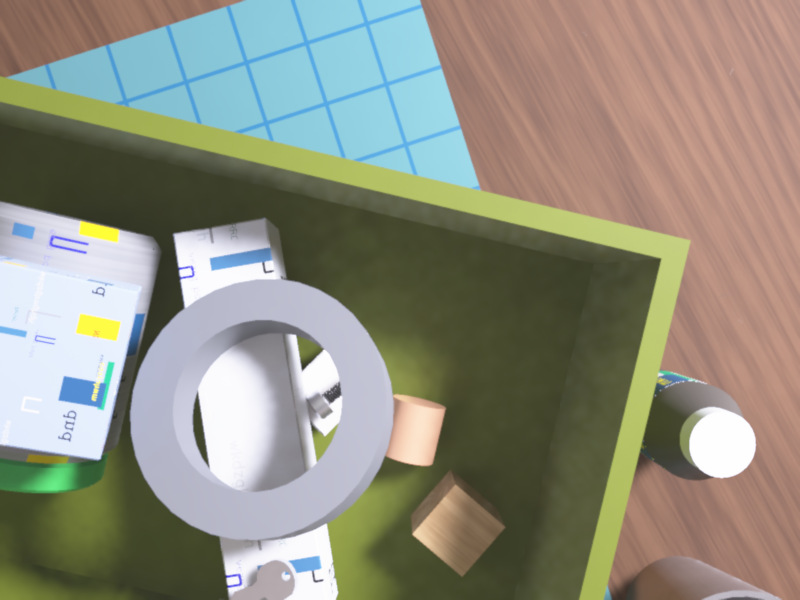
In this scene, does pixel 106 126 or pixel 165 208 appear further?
pixel 165 208

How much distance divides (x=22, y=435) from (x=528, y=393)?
264mm

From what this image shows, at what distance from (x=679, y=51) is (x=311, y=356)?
27.3cm

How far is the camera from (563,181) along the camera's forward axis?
47.3 cm

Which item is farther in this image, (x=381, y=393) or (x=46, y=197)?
(x=46, y=197)

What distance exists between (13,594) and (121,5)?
325 millimetres

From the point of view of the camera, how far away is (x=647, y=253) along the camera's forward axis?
0.352 meters

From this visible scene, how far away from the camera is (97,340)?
0.338 m

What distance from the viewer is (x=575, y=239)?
14.08 inches

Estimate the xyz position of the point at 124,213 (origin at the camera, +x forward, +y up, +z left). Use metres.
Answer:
(0.465, 0.049, 0.155)

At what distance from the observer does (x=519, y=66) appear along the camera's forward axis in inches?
18.56

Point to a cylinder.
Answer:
[415,430]

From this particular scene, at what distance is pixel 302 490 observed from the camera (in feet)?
1.140

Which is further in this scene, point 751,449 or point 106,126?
point 751,449

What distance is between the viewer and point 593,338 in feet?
1.417

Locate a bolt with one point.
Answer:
(324,400)

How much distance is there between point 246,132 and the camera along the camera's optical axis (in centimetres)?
46.8

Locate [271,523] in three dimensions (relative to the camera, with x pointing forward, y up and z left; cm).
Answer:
(34.5, -9.4, 5.4)

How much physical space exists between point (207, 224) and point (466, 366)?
0.549 ft
